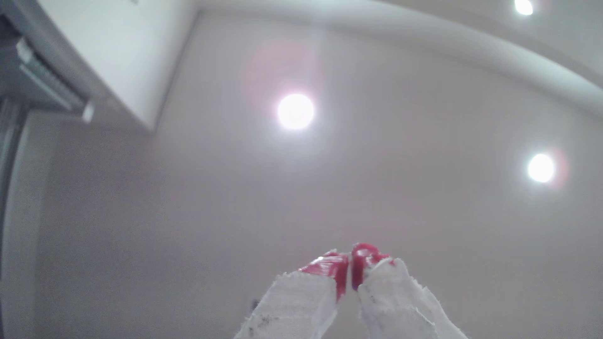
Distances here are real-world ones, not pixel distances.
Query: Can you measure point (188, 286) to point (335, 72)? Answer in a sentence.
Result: From point (188, 286) to point (335, 72) it is 71.6 centimetres.
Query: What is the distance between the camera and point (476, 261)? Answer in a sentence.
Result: By my estimate, point (476, 261) is 100.6 centimetres from the camera.
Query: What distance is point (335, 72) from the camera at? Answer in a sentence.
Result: Seen from the camera, point (335, 72) lies at a depth of 107.3 centimetres.
